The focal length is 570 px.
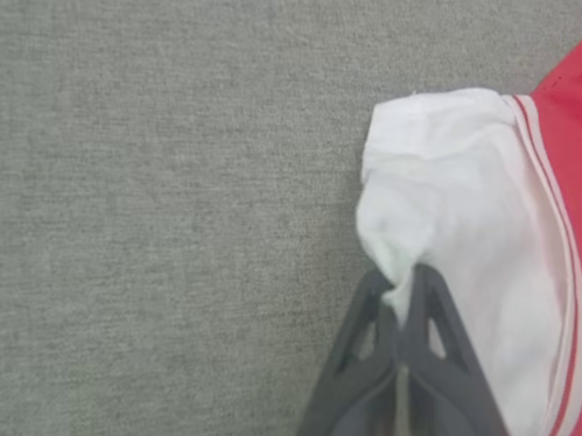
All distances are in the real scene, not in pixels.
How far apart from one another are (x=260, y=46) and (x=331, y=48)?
0.027 meters

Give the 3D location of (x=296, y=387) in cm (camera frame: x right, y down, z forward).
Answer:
(0.2, 5.1, 17.5)

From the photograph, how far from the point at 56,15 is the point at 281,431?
153mm

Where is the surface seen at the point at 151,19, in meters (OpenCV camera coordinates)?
(-0.046, -0.069, 0.216)

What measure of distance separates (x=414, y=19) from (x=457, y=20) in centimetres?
2.1

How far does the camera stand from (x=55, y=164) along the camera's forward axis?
188mm

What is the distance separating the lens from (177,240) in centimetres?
18.5

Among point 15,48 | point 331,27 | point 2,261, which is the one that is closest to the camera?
point 2,261

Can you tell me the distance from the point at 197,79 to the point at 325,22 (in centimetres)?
5.7

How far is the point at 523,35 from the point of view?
24.7 centimetres

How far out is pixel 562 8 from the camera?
0.855 ft

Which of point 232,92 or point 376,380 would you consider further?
point 232,92

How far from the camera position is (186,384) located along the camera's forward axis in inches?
6.75

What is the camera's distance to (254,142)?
0.661 ft

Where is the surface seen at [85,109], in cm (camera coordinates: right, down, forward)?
(-6.1, -3.4, 19.7)

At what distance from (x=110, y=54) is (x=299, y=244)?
0.088 metres

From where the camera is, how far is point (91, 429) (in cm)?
16.4

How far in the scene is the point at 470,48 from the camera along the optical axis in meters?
0.237

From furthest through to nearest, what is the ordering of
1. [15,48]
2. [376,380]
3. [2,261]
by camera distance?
[15,48] > [2,261] > [376,380]

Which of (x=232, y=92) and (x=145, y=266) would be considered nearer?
(x=145, y=266)

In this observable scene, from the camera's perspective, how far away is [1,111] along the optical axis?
192mm

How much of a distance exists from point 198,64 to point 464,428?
6.73 inches
